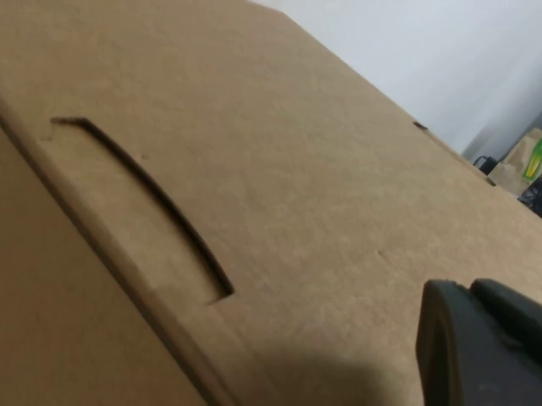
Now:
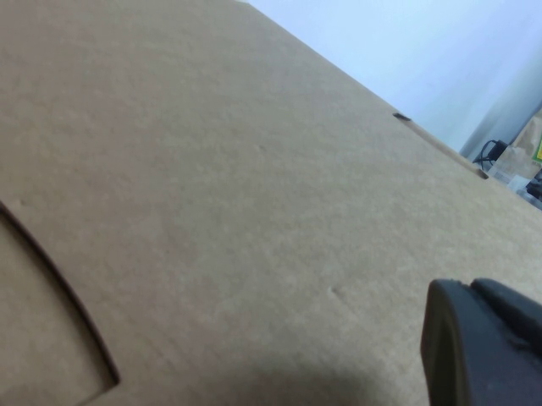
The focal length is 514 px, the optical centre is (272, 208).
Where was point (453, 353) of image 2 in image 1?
on the gripper
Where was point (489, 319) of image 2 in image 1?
on the gripper
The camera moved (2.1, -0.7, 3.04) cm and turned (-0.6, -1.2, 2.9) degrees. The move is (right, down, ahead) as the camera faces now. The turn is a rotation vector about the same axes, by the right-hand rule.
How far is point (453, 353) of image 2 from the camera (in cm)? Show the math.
In image 1: it moves with the camera, so can't triangulate
Depth ≈ 8.9 cm
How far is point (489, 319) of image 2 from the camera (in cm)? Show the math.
In image 1: it moves with the camera, so can't triangulate
Depth ≈ 9.5 cm
